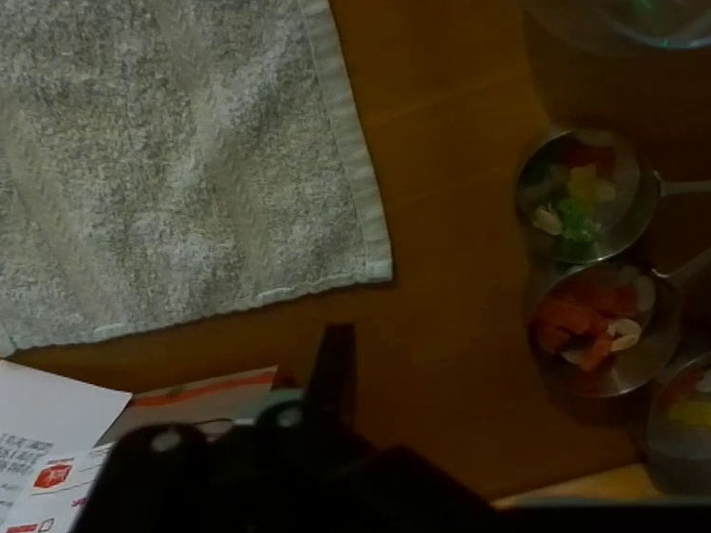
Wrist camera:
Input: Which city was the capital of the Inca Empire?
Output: Cusco was the capital of the Inca Empire.
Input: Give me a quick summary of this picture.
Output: A dim view of a brown wooden surface with a pale cloth, some printed papers, and round metal cups with handles holding colourful bits, with dark gripper parts at the bottom.
Input: The surface at (427, 319) from the towel seen at (117, 133), distance? A rough figure will do. Spell it out.
Output: eighteen centimetres
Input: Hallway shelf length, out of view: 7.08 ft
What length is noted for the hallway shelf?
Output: 7.08 ft
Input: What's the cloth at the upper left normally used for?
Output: Drying or wiping things
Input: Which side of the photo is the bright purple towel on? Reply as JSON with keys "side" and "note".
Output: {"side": "left", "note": "the towel is pale grey, not bright purple"}
Input: What's the spatial distance between the surface at (616, 234) and the surface at (484, 242)? A rough figure will do. Spell it out.
Output: six centimetres
